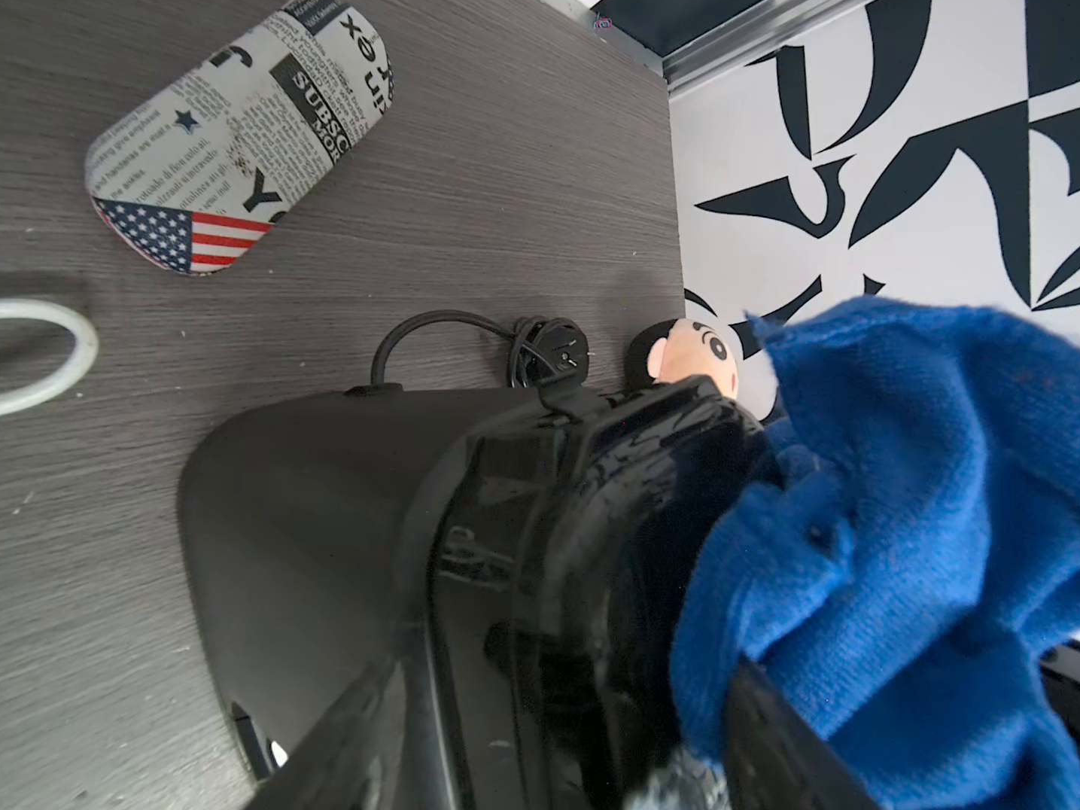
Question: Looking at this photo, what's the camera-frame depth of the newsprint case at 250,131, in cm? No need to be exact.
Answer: ~23 cm.

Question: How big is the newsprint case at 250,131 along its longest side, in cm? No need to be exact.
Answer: ~16 cm.

